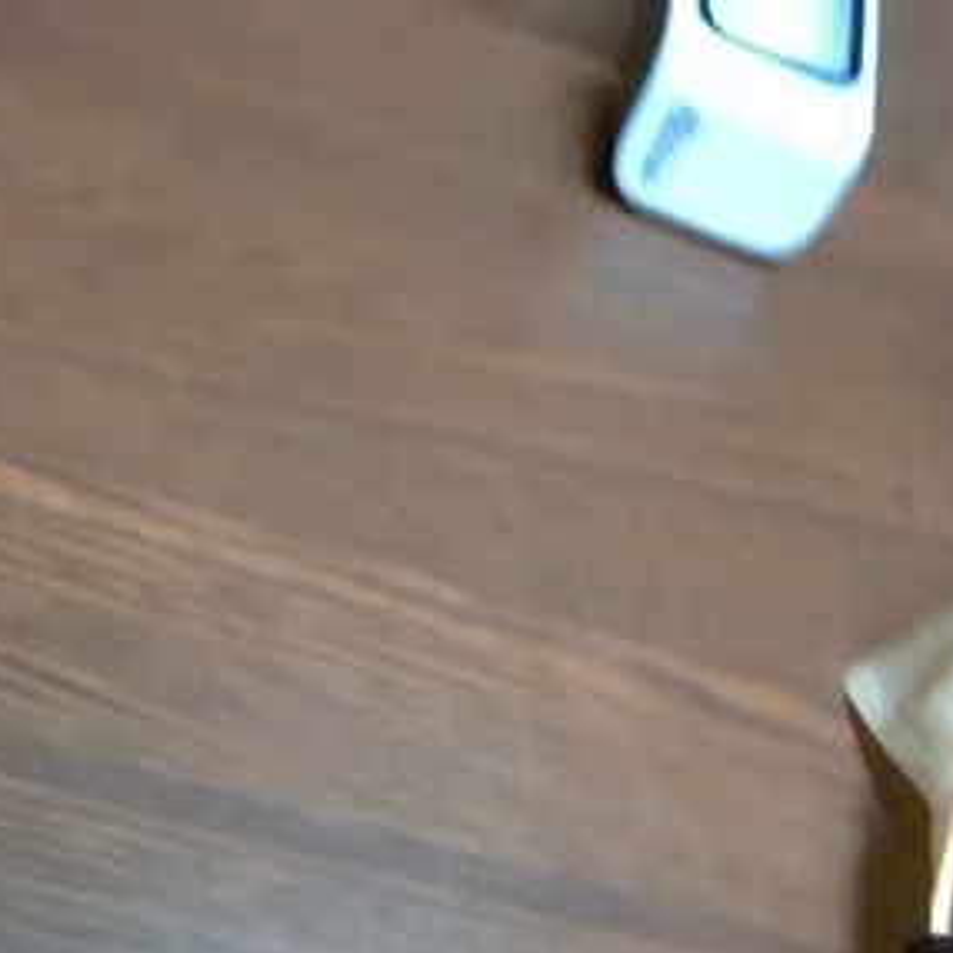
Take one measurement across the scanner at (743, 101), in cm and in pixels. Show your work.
Physical size: about 9.0 cm
Opposite edges: (649, 66), (868, 148)
Size in pixels = sqrt((868 - 649)^2 + (148 - 66)^2) = 234 px
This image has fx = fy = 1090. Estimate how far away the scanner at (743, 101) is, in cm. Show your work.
Distance from the camera = focal length * physical size / size in pixels = 1090 * 9.0 / 234 = 41.9 cm
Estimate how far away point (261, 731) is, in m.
0.230
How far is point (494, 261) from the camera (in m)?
0.380
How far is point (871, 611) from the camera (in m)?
0.325
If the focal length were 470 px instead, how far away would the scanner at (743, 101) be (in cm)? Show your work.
Distance from the camera = focal length * physical size / size in pixels = 470 * 9.0 / 234 = 18.1 cm
